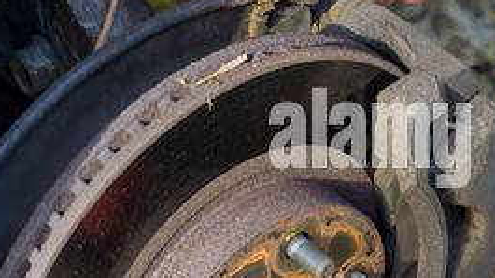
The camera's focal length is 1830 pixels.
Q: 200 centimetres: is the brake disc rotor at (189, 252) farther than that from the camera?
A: no
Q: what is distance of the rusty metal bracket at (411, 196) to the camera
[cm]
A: approximately 96.0 centimetres
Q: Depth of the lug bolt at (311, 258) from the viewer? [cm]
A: approximately 93.3 centimetres
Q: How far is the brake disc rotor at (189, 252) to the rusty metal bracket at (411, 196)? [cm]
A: approximately 12.3 centimetres
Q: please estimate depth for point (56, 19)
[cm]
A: approximately 100.2 centimetres
